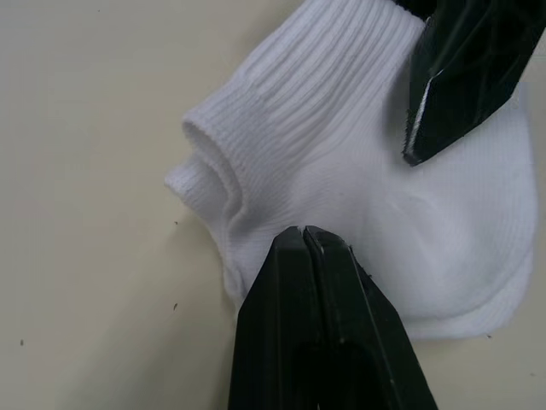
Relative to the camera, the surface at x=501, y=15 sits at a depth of 0.084 m.
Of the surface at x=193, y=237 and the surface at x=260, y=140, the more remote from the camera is the surface at x=193, y=237.
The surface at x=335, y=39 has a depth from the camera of 0.094 m.
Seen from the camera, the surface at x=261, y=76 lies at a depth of 0.081 m.
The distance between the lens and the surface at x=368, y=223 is 0.096 m.
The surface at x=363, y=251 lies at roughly 0.092 m from the camera.
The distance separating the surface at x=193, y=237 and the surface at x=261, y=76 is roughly 0.057 m.
